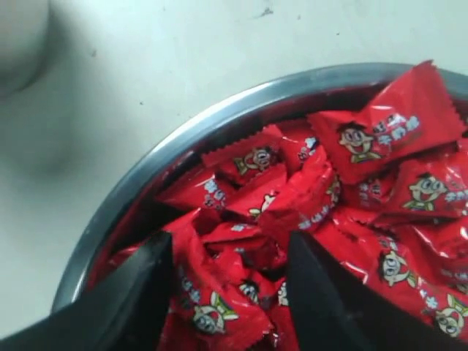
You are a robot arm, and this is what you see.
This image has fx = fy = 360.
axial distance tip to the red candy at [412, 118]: 1.2 cm.
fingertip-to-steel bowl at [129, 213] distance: 3.9 cm.
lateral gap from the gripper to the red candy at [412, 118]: 5.8 cm to the right.
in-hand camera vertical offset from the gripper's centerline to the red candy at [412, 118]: 4.4 cm up.
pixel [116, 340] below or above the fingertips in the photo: Below.
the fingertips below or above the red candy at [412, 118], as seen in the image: Below.
